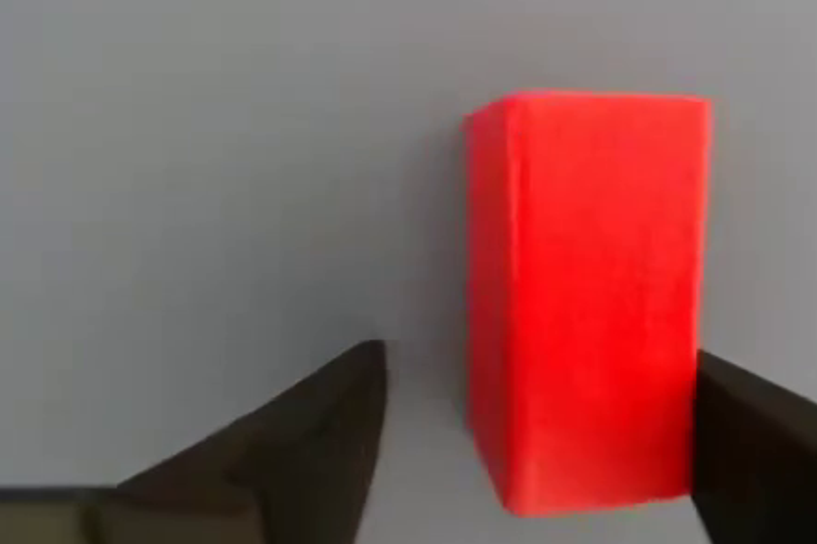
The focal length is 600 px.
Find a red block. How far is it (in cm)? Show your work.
Location: (583, 158)
Endpoints: (588, 93), (588, 507)
Apparent size = 507 − 93 = 414 px
Real size ≈ 5.5 cm
Depth = focal length × real size / apparent size = 600 × 5.5 / 414 = 8.0 cm
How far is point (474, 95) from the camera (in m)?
0.102
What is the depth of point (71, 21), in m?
0.088
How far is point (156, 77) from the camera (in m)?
0.092
